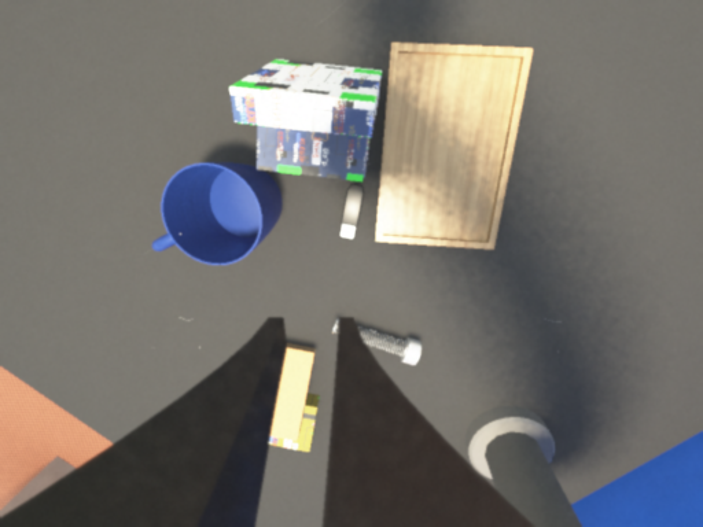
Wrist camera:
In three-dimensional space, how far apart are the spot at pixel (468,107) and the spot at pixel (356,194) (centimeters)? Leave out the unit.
12
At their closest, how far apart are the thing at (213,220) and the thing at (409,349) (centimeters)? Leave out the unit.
11
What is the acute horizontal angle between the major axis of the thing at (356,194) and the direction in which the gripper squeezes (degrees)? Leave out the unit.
79
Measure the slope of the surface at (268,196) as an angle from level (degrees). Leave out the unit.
87
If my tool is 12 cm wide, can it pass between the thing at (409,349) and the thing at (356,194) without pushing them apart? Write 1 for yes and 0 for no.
0
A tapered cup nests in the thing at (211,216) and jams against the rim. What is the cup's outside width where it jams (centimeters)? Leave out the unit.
7
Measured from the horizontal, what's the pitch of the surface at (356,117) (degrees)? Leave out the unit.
20
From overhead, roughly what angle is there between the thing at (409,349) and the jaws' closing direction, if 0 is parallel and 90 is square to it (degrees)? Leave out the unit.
19
